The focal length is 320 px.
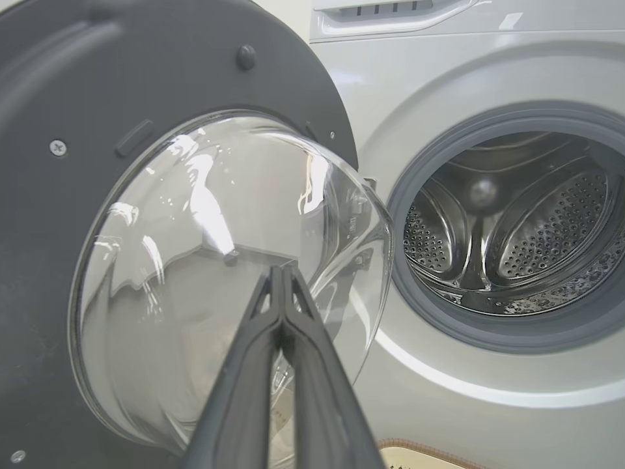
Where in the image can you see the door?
[227, 260]

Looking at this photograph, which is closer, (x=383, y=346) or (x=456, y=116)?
(x=456, y=116)

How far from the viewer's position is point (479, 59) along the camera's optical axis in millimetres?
362

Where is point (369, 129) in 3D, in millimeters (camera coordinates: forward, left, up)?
(421, -73, 134)

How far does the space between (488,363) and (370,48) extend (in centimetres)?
46.2

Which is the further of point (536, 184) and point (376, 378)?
point (536, 184)

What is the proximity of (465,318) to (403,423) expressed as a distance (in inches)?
8.41

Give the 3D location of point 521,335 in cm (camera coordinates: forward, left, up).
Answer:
(46.6, -28.4, -13.7)

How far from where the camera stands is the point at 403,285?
0.491m

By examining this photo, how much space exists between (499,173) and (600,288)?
0.327 meters

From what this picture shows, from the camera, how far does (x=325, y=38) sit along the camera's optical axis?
40.8 centimetres

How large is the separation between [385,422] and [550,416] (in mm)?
237

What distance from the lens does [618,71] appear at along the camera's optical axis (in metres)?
0.334

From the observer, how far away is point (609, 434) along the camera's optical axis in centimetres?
44.6

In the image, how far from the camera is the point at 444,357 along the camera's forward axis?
51.3cm

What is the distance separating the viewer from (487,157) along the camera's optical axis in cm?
67.6

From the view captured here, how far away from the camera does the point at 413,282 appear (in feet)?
1.592

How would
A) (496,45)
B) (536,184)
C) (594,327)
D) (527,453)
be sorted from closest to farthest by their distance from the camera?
(496,45) → (594,327) → (527,453) → (536,184)
